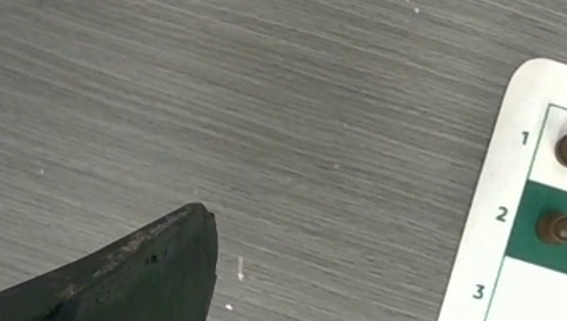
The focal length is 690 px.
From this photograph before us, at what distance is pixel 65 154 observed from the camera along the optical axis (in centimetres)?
33.8

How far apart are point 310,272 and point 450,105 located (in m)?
0.100

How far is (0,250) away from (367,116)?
17.4 centimetres

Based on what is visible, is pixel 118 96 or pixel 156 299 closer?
pixel 156 299

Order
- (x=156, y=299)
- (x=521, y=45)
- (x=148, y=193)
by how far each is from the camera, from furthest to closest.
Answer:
(x=148, y=193) → (x=521, y=45) → (x=156, y=299)

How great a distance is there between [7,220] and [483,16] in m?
0.236

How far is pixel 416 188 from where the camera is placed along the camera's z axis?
1.024 ft

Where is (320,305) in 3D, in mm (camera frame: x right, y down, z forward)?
(18, 65, 315)

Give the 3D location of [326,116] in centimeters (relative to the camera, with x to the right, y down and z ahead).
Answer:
(2.1, -2.0, 32.1)

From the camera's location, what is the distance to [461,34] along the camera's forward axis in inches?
12.37

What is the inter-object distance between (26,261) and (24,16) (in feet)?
0.368

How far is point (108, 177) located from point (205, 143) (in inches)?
1.80

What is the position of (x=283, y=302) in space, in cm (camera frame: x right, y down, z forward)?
(0.2, 6.4, 31.7)

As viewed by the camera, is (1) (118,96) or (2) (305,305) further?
(1) (118,96)

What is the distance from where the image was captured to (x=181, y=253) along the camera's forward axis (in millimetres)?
135

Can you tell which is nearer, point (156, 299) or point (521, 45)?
point (156, 299)

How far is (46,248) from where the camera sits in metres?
0.335

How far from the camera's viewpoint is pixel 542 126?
1.000 feet

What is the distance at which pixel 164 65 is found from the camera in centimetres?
33.4

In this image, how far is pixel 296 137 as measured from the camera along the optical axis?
1.058 feet

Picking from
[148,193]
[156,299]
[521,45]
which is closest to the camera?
[156,299]

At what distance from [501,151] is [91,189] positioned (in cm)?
18.7

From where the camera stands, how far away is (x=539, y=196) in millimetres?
303
